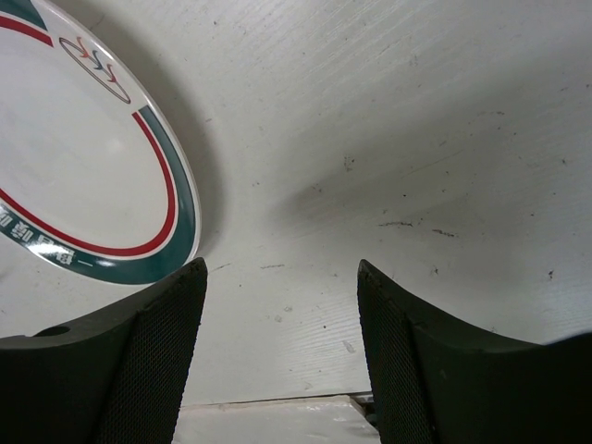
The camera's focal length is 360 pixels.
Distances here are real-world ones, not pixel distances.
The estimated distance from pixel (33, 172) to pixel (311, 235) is 0.17m.
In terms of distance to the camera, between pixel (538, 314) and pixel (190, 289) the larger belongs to pixel (538, 314).
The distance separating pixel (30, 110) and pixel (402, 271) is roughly 0.21m.
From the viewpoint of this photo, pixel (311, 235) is 0.19m away.
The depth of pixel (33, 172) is 0.22m.
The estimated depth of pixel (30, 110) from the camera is 0.19m.
